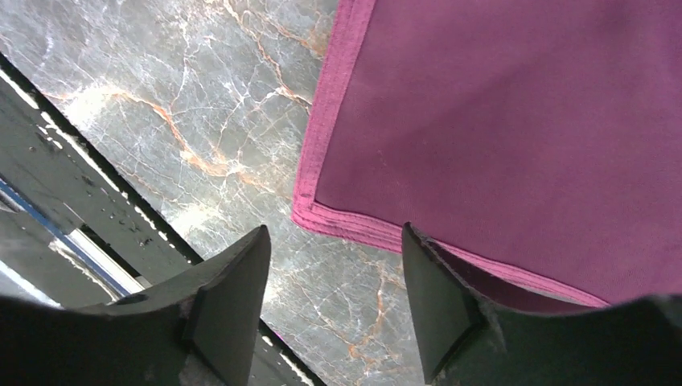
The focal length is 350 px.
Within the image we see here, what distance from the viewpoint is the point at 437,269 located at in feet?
0.311

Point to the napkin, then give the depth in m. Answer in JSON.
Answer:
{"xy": [515, 121], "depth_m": 0.165}

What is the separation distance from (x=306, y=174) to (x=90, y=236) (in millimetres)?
152

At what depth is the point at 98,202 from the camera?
207 mm

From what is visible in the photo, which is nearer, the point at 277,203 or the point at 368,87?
the point at 368,87

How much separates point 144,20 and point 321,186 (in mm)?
113

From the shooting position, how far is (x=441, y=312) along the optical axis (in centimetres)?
9.0

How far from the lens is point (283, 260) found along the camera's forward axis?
0.219 m

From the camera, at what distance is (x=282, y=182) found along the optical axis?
0.192 meters

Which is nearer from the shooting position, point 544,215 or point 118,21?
point 118,21

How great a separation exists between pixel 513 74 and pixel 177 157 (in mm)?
173

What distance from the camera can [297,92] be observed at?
167 mm

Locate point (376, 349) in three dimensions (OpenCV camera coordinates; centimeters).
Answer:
(2.7, 11.3, 25.2)

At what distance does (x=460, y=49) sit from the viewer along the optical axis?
152 millimetres

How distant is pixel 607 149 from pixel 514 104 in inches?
2.10

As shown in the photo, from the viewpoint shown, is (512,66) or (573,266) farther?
(573,266)

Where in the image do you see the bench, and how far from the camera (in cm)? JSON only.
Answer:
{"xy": [201, 96], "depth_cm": 17.2}

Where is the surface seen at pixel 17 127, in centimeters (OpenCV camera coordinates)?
(-17.5, -3.6, 18.7)

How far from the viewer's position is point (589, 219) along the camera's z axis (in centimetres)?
18.7
